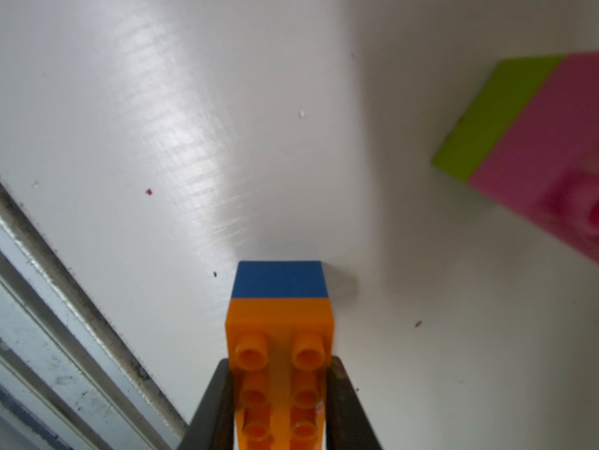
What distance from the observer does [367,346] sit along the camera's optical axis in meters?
0.132

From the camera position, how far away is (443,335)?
0.440ft

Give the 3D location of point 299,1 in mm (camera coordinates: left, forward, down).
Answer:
(0, 72, -55)

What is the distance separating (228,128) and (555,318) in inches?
6.41

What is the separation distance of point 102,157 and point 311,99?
67 millimetres

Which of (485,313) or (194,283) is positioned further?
(485,313)

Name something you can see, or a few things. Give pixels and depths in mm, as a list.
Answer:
- blue brick (280, 279): 97 mm
- long orange lego brick (280, 383): 88 mm

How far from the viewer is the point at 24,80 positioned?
0.070m

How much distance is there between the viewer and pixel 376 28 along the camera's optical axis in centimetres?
7.7

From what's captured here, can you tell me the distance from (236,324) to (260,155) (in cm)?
4.9

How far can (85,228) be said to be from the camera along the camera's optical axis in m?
0.091

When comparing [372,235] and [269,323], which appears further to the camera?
[372,235]

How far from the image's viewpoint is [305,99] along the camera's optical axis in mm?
82

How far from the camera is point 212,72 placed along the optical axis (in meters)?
0.076

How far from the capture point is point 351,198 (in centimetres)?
9.8

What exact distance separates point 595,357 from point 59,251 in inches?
9.82

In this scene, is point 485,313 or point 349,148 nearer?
point 349,148

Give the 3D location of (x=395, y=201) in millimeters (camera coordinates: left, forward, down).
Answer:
(-33, 101, -8)
